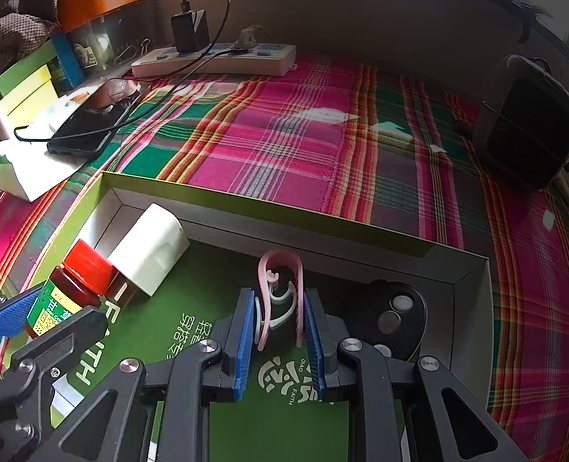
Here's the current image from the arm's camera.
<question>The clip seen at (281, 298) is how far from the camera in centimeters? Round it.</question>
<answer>12 cm.</answer>
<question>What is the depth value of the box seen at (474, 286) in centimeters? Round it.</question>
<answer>11 cm.</answer>
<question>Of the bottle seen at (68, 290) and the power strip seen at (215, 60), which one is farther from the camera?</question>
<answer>The power strip.</answer>
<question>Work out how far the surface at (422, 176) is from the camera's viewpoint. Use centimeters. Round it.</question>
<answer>19 cm.</answer>
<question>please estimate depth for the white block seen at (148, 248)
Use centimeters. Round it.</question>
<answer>11 cm.</answer>
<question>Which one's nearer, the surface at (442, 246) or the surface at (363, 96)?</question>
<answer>The surface at (442, 246).</answer>
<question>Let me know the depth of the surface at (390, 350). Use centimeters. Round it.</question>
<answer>10 cm.</answer>
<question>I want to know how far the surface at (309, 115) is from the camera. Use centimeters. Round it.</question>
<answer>23 cm.</answer>
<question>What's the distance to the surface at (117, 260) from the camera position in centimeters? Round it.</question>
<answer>10 cm.</answer>
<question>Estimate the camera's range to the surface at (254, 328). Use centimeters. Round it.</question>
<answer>11 cm.</answer>
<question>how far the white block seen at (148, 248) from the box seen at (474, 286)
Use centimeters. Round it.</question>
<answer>17 cm.</answer>
